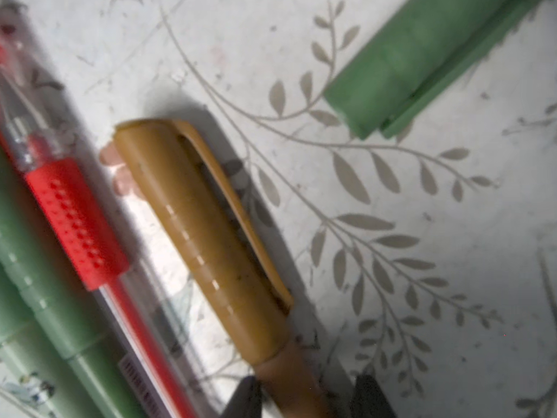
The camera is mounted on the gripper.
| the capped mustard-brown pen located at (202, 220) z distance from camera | 82 mm |
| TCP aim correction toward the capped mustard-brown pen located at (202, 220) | 25 mm left, 46 mm up |
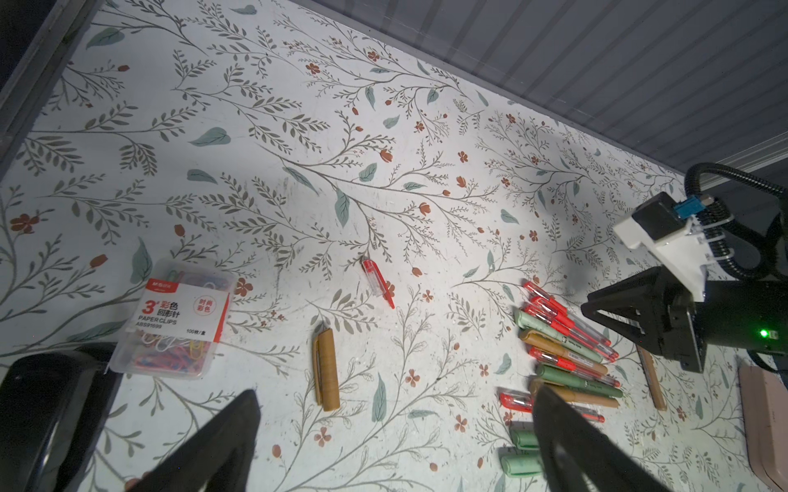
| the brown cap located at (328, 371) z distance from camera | 220 mm |
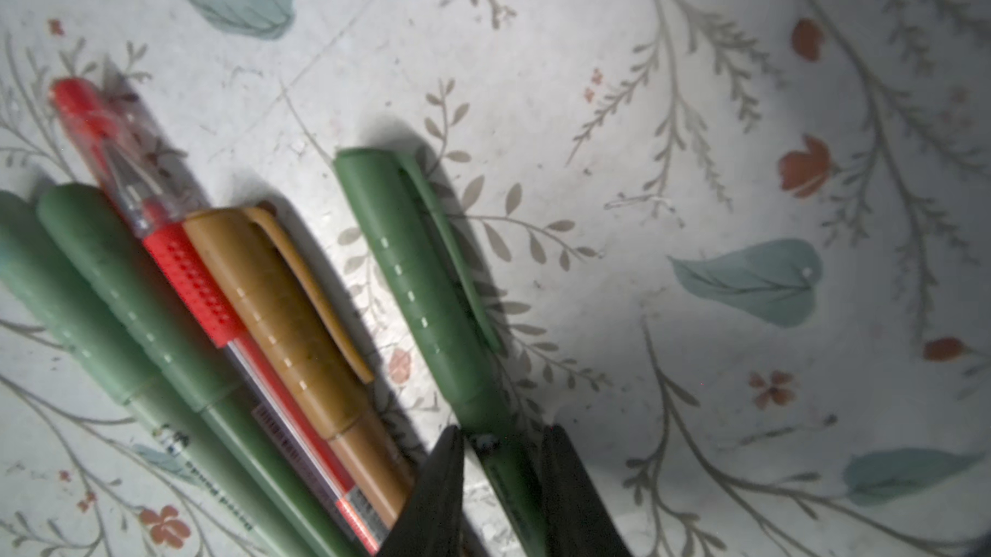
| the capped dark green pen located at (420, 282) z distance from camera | 82 mm |
